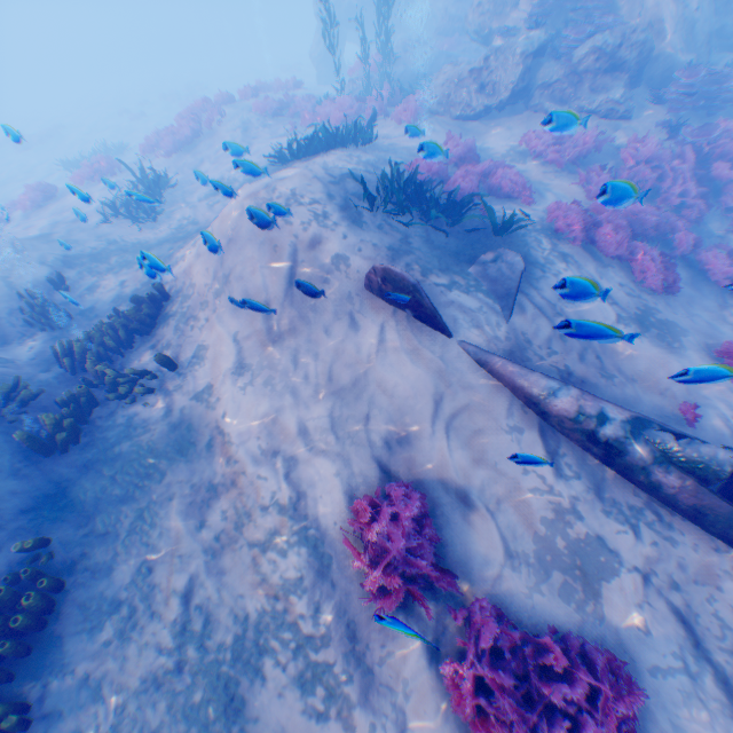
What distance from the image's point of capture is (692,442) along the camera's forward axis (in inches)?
194

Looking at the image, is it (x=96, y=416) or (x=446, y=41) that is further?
(x=446, y=41)

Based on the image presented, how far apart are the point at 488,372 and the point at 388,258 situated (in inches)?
118

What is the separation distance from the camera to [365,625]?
4.66 metres

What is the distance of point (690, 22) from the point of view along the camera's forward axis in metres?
12.2

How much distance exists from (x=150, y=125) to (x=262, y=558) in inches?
1569

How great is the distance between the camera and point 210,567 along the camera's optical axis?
5164 millimetres

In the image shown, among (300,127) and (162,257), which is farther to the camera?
(300,127)

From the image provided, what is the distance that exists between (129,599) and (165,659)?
98 cm

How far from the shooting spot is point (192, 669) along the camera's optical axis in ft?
15.2

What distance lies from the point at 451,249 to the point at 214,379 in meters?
5.60

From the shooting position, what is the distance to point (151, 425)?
266 inches

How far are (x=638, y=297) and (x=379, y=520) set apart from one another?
24.4 ft

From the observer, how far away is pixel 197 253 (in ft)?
28.8

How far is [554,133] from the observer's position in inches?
215

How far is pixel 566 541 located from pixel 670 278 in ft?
21.8

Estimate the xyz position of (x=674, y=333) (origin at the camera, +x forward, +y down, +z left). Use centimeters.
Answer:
(736, -66, -617)

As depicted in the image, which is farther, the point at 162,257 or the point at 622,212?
the point at 162,257

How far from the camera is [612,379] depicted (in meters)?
6.51

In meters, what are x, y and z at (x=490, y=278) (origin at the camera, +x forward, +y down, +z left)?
(7.34, -1.75, -2.49)

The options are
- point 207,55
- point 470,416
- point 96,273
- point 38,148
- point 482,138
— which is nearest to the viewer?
point 470,416

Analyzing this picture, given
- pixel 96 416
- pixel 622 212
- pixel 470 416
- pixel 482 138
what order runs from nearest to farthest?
pixel 470 416
pixel 96 416
pixel 622 212
pixel 482 138

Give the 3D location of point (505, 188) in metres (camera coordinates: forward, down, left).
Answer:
(10.07, -4.89, -3.82)
